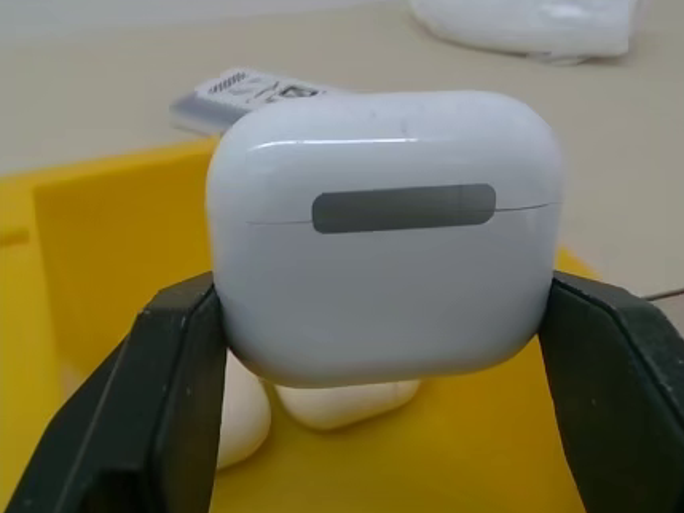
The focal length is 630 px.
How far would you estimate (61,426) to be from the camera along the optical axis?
6.6 centimetres

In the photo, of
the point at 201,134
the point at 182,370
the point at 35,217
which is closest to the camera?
the point at 182,370

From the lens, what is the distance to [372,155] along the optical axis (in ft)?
0.271

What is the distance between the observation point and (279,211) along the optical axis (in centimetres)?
8.3

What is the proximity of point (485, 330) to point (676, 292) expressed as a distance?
7.09 inches

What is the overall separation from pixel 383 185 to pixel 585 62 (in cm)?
42.2

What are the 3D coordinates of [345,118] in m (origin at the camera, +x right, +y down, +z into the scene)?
(0.000, -0.019, 0.084)

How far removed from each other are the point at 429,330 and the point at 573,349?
0.065 feet

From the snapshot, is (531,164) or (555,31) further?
(555,31)

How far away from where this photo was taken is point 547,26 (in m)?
0.431

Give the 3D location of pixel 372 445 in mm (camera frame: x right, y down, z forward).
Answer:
(9, 54, 177)

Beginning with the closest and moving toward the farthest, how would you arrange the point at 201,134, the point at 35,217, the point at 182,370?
1. the point at 182,370
2. the point at 35,217
3. the point at 201,134

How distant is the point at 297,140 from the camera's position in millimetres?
83

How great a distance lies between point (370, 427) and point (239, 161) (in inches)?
4.67

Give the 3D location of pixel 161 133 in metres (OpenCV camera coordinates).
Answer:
(-0.101, -0.069, 0.347)

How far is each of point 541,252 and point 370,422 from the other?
10.8 centimetres

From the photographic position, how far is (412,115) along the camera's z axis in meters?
0.085

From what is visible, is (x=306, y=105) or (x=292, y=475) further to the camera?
(x=292, y=475)

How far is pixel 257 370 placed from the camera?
95 millimetres

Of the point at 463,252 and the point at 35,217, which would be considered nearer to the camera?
the point at 463,252

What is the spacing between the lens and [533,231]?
0.284ft

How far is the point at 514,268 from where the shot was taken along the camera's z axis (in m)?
0.088
